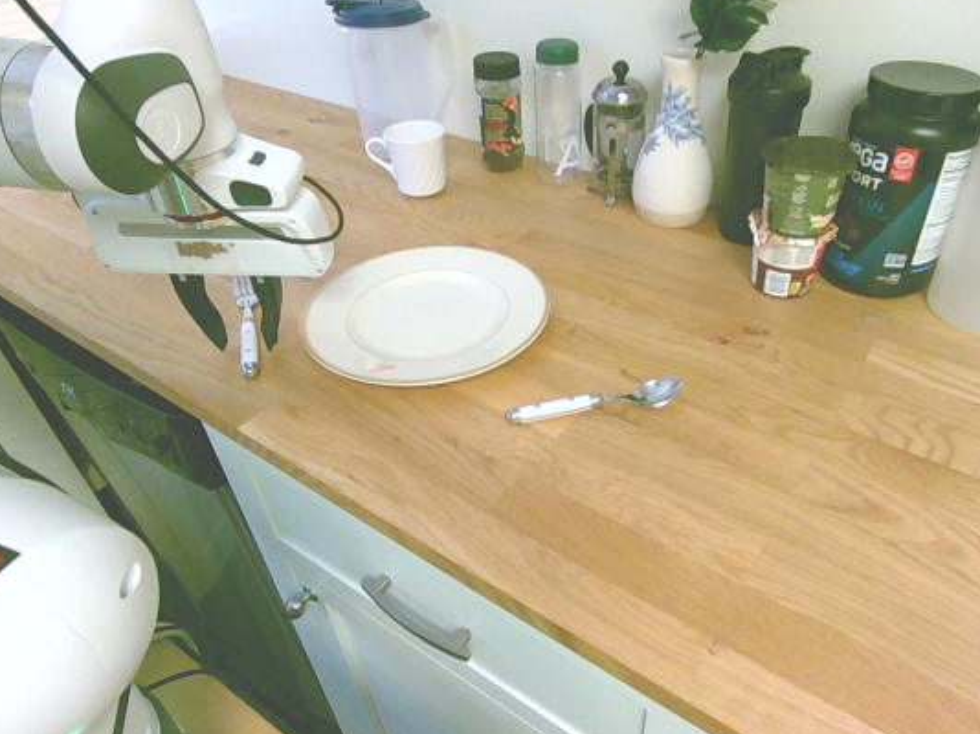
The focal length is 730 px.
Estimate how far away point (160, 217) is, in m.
0.613
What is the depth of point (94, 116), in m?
0.439
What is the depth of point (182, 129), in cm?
49.7
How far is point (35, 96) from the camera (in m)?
0.436
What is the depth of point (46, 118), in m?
0.438
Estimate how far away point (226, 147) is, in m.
0.577
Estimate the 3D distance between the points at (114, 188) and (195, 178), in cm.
9.5
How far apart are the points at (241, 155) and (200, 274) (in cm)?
14.3
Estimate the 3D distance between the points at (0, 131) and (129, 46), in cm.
9.2
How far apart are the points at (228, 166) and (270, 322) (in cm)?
16.8
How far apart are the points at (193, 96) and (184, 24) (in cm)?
5.6
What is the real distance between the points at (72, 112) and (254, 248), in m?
0.205
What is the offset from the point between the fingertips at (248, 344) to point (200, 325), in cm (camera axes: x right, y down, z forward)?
-3.2, -1.7, -3.0
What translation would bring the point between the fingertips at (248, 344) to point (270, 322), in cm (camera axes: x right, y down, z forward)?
3.5, -2.0, -3.2
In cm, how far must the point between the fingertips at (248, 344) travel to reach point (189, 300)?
7.2
